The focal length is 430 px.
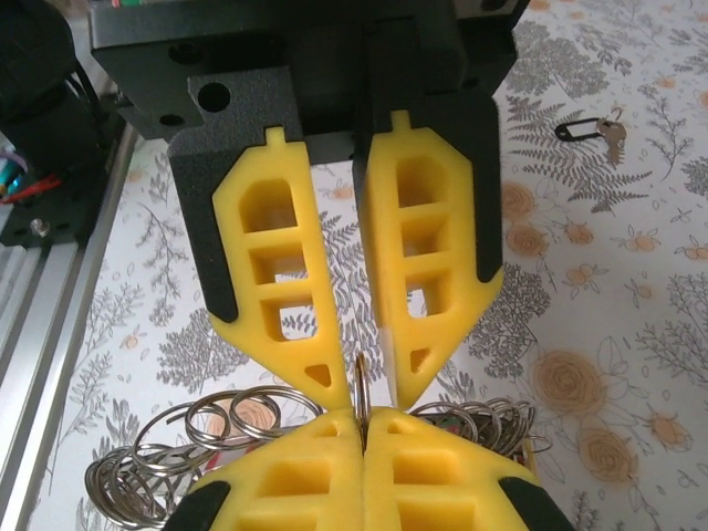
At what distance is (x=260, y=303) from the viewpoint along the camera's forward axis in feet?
0.300

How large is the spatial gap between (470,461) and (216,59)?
0.089 metres

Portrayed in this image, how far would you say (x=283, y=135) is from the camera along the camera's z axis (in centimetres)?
8.6

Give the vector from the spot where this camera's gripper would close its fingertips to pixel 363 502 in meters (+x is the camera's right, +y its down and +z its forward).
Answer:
(0.000, -0.003, -0.035)

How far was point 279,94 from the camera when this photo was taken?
86 millimetres

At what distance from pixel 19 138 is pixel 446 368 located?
1.212 feet

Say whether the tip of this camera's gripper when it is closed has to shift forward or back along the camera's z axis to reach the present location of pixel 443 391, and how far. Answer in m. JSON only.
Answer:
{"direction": "forward", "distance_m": 0.164}

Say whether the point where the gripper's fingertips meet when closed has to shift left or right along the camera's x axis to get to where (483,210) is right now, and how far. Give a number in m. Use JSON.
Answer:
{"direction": "right", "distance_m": 0.026}

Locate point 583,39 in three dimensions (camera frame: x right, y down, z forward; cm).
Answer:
(24.6, -24.6, 46.5)

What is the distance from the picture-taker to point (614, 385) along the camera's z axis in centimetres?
25.1

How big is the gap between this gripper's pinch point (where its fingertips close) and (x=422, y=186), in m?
0.055

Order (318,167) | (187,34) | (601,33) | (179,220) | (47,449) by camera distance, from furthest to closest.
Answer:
(601,33)
(318,167)
(179,220)
(47,449)
(187,34)

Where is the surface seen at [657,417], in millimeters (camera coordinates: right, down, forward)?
(168, 85, 239)

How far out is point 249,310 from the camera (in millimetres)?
91

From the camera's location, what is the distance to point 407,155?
8.8 centimetres

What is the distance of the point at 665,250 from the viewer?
0.302 meters

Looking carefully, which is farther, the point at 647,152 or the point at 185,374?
the point at 647,152

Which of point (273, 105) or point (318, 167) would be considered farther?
point (318, 167)

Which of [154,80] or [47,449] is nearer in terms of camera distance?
[154,80]

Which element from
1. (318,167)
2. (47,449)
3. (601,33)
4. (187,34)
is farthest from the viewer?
(601,33)

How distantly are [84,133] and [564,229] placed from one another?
401mm

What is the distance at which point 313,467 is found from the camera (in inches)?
2.77

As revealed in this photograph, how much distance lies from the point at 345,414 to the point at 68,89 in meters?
0.390

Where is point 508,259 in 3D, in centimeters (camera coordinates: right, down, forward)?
(10.8, -0.4, 30.7)

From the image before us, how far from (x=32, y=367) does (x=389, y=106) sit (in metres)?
0.316

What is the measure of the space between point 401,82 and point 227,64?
1.43 inches

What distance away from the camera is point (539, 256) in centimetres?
30.7
